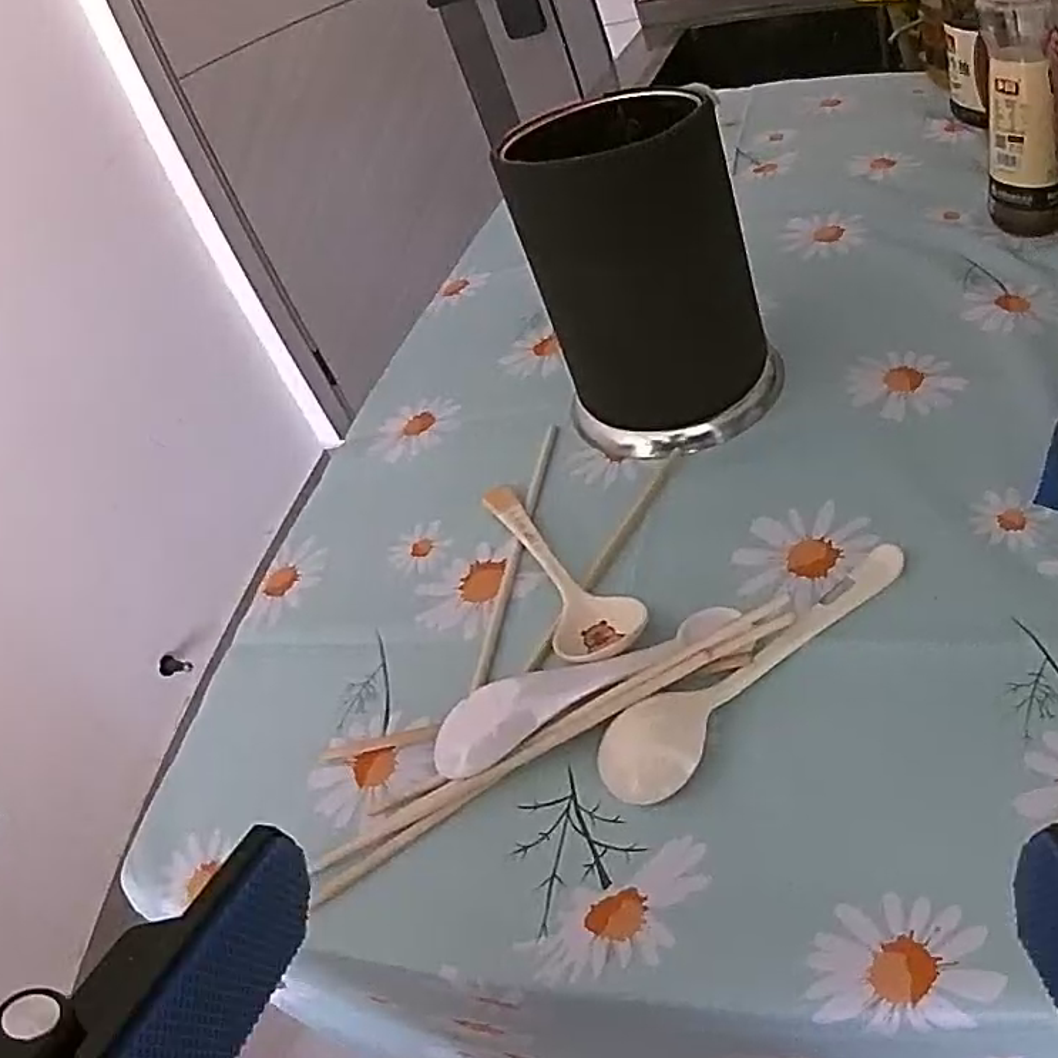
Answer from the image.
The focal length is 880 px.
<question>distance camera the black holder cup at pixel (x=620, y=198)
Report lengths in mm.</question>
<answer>351 millimetres from the camera.</answer>
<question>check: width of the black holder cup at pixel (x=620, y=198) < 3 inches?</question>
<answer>nope</answer>
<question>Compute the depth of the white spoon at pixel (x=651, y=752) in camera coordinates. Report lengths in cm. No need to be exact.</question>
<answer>Roughly 32 centimetres.</answer>
